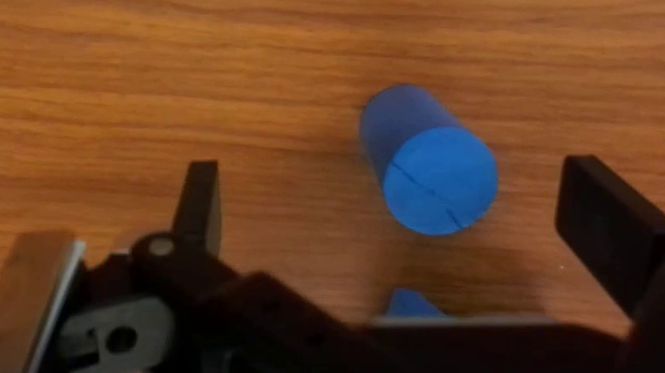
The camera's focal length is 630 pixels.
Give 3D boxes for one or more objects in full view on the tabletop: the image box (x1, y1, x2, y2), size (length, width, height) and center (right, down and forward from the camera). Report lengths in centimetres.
1. blue cylinder: [359, 85, 498, 235], [3.3, 3.0, 6.3], [2.6, -1.3, 20.1] cm

